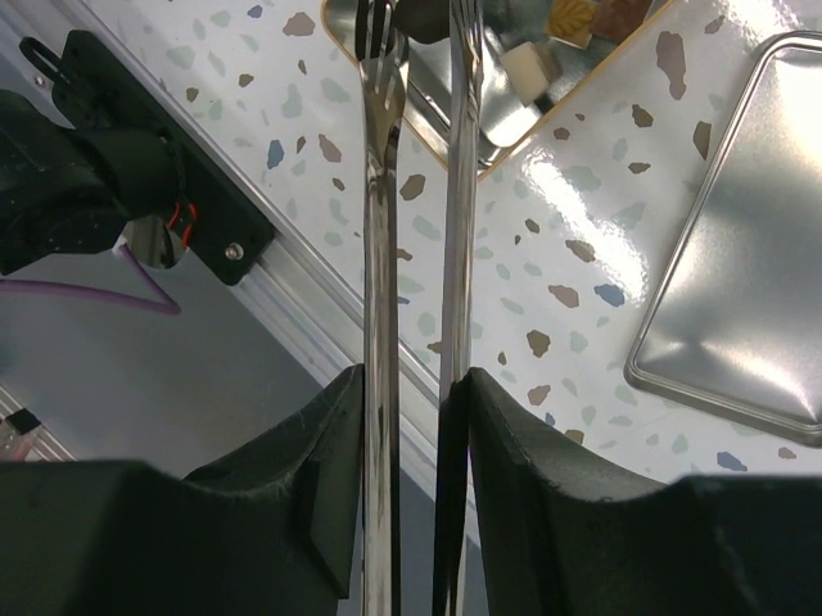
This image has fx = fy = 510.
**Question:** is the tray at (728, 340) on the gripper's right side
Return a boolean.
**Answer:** true

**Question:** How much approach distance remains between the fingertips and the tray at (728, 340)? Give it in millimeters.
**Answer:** 89 millimeters

